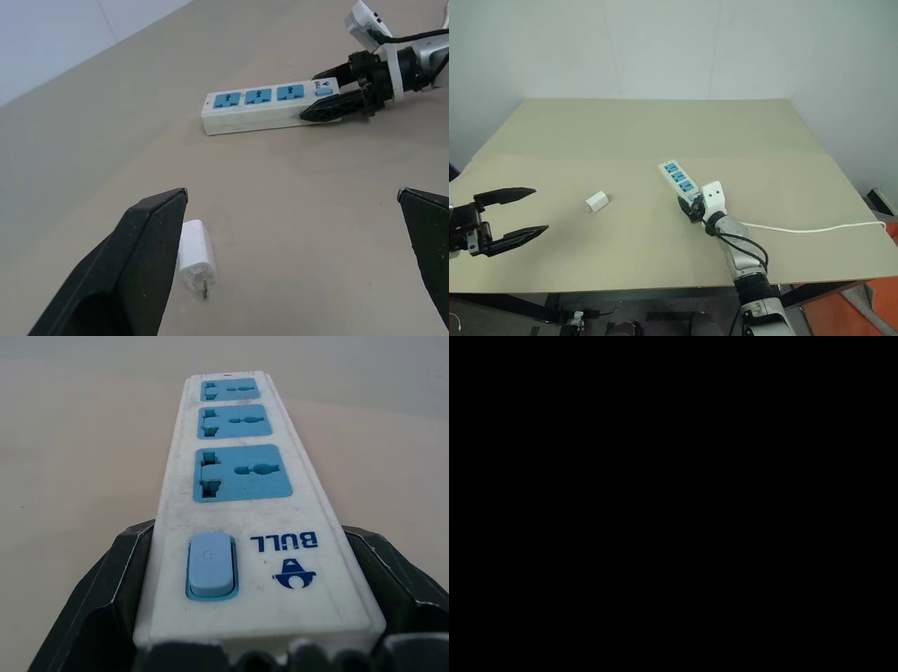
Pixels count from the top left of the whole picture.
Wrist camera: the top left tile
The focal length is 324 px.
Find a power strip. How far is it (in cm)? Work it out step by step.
Pixel: (261, 109)
Endpoints: (201, 116), (314, 101)
Span in pixels = sqrt((314 - 201)**2 + (116 - 101)**2) = 114 px
Actual span ~ 13.8 cm
Distance = focal length * actual span / span in pixels = 324 * 13.8 / 114 = 39.2 cm
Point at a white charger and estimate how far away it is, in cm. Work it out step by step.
Pixel: (197, 257)
Endpoints: (190, 219), (201, 292)
Span in pixels = sqrt((201 - 190)**2 + (292 - 219)**2) = 74 px
Actual span ~ 6.0 cm
Distance = focal length * actual span / span in pixels = 324 * 6.0 / 74 = 26.3 cm
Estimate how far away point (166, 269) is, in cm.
8.3
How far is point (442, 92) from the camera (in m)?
0.40
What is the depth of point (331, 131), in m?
0.38
